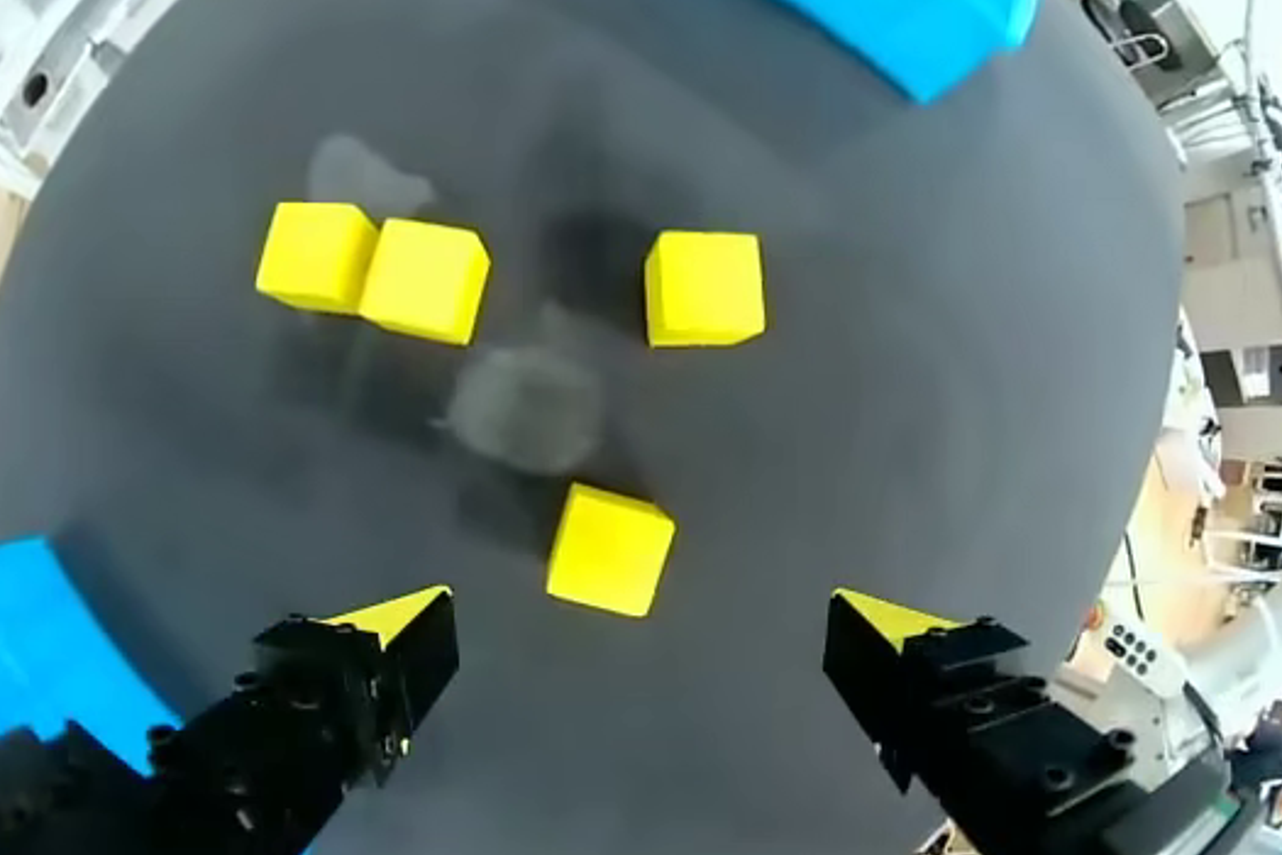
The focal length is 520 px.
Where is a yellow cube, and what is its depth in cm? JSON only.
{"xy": [611, 538], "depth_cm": 14.3}
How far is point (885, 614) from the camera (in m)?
0.096
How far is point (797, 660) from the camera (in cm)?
17.9
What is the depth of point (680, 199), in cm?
17.6
